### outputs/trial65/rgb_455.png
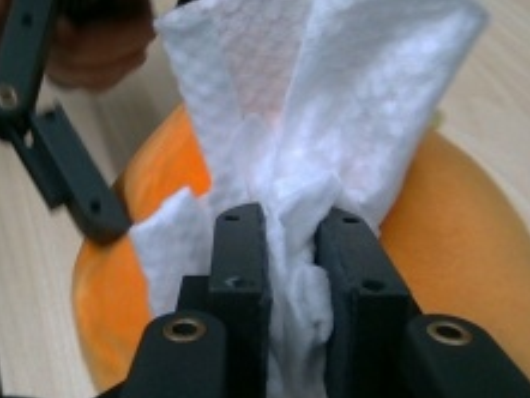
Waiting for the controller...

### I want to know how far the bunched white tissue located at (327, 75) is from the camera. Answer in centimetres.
10.5 cm

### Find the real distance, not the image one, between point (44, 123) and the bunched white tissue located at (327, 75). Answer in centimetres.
7.8 cm

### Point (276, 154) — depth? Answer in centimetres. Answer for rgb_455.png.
11.0 cm

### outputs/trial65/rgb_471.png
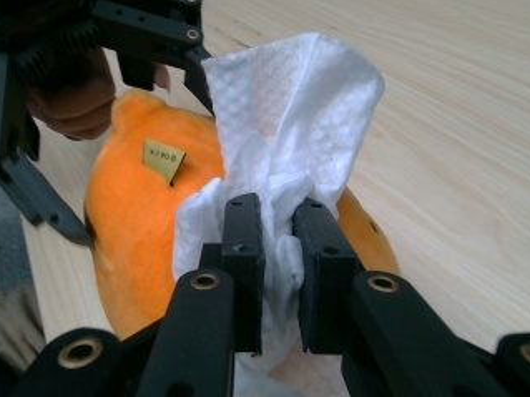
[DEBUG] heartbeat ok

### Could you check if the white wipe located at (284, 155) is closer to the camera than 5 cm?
no

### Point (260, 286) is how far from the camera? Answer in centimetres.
7.3 cm

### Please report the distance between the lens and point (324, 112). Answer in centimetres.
10.7 cm

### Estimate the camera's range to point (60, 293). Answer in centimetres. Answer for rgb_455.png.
22.0 cm

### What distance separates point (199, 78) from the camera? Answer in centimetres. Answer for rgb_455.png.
11.3 cm

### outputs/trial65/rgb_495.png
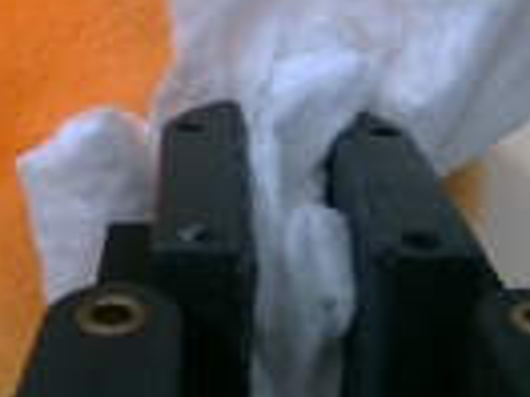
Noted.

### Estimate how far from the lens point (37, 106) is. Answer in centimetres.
11.8 cm

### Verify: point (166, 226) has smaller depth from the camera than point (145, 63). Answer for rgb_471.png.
yes

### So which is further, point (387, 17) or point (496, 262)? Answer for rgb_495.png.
point (496, 262)

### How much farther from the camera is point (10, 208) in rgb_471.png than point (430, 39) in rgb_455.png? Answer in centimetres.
112.1 cm

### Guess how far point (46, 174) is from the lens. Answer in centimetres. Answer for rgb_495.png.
9.1 cm

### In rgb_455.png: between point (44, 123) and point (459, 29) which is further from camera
point (44, 123)

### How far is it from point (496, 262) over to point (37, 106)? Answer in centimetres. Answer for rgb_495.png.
11.0 cm

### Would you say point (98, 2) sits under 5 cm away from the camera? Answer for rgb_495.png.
no

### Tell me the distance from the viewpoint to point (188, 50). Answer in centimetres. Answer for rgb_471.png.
16.5 cm

